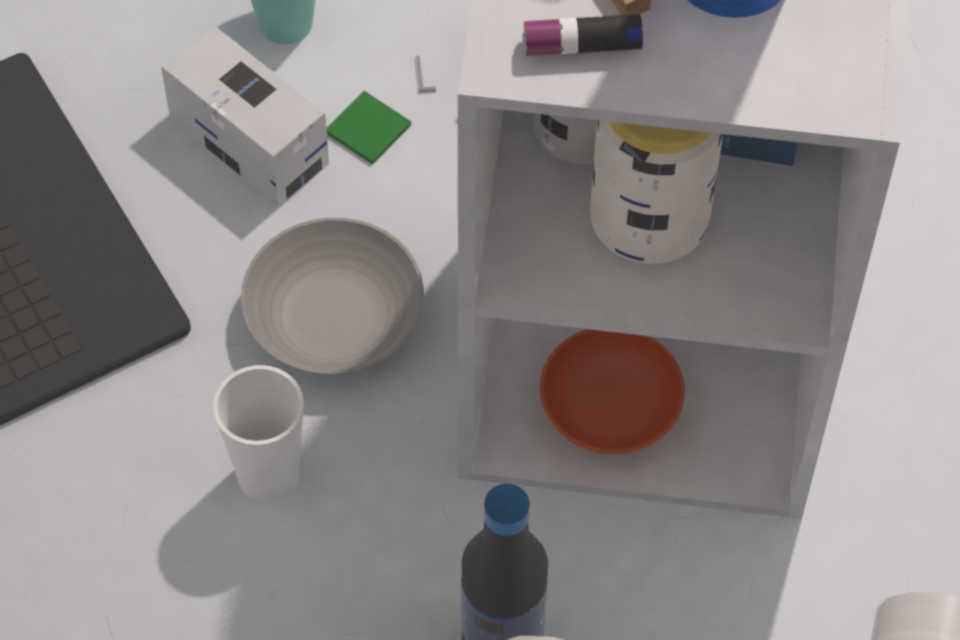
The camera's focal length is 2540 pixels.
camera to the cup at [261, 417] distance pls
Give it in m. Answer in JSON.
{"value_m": 1.91}
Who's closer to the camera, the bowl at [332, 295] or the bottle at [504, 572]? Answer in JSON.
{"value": "bottle"}
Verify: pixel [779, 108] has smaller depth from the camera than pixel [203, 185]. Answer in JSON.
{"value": true}
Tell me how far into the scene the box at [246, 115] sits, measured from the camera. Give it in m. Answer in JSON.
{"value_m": 2.02}
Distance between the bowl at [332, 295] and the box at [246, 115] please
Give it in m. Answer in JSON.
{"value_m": 0.16}
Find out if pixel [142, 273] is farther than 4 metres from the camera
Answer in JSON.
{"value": false}
